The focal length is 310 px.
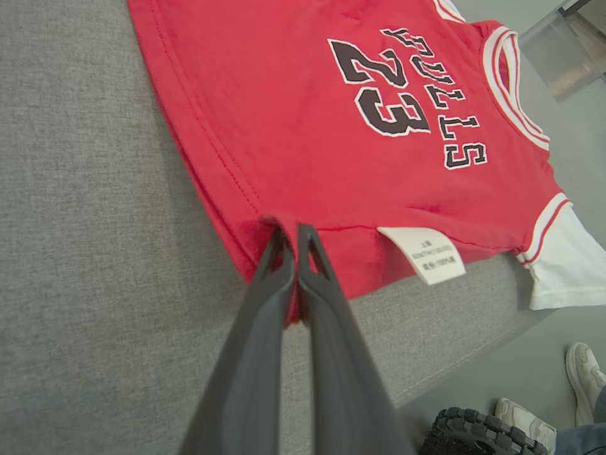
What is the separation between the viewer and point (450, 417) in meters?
0.52

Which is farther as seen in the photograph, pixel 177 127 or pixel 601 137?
pixel 601 137

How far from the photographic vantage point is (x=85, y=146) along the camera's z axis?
0.13 m

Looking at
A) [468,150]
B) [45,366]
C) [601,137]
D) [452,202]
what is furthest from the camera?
[601,137]

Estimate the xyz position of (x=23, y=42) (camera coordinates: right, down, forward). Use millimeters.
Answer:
(-130, -86, 124)

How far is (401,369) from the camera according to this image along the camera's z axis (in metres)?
0.20

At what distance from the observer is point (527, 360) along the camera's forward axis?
812 mm

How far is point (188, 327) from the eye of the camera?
134mm

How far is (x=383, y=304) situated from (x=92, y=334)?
0.514 ft

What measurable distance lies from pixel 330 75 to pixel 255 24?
0.06 meters

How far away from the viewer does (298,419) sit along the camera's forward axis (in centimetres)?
15.7

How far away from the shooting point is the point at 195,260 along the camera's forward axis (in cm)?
14.1

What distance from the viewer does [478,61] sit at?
1.186ft

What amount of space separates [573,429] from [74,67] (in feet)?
3.24

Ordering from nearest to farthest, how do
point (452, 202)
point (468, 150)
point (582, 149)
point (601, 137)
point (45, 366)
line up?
point (45, 366) → point (452, 202) → point (468, 150) → point (582, 149) → point (601, 137)

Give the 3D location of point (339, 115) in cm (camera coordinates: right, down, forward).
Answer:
(2.6, -7.9, 21.6)

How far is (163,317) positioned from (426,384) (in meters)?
0.19

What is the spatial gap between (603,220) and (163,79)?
24.05 inches

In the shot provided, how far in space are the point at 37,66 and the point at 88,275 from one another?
3.94 inches

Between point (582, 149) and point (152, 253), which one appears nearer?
point (152, 253)

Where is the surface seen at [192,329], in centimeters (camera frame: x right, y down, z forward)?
(-4.9, 4.6, 13.5)

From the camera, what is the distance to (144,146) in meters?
0.14

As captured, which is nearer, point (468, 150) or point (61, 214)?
point (61, 214)
